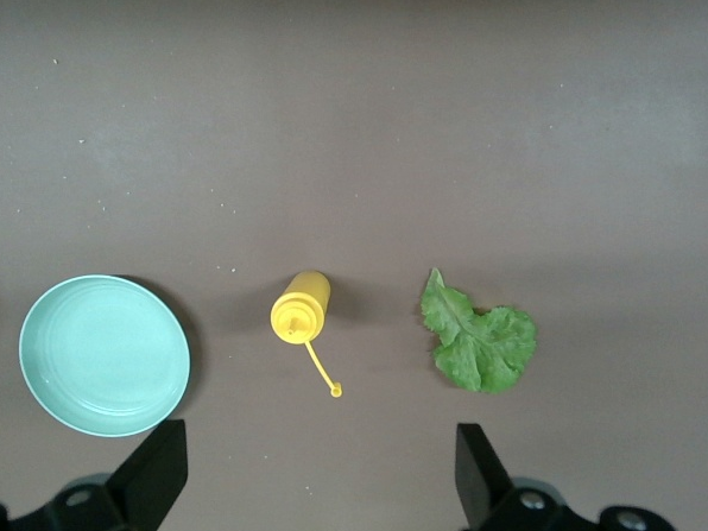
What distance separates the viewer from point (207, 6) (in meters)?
0.50

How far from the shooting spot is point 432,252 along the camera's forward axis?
539mm

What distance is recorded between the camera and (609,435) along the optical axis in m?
0.58

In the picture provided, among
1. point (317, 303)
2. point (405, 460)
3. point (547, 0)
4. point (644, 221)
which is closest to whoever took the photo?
point (317, 303)

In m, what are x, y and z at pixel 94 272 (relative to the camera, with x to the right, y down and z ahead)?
(-0.308, 0.008, 0.542)

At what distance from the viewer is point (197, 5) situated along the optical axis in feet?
1.63

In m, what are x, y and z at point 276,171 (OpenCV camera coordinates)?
(-0.089, -0.107, 0.524)

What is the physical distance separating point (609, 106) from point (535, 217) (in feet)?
0.49

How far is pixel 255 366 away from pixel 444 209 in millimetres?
294

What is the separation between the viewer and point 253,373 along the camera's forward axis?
563 millimetres

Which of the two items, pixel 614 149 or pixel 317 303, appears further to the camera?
pixel 614 149

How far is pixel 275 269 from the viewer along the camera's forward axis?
0.54m

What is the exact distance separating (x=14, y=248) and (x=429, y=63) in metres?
0.53

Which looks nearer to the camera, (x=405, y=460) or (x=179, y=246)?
(x=179, y=246)

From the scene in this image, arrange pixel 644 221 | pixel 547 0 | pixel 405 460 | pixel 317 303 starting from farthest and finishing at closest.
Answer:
pixel 405 460 → pixel 644 221 → pixel 547 0 → pixel 317 303

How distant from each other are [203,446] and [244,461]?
5.5 cm

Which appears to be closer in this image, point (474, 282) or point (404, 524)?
point (474, 282)

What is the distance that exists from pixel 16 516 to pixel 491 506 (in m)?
0.72

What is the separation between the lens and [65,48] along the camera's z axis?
502 mm

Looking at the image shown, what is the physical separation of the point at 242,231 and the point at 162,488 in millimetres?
423

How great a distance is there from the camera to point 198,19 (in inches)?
19.61

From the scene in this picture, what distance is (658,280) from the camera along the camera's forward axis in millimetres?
545

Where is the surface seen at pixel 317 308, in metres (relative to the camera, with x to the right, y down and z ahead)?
(-0.032, 0.038, 0.411)
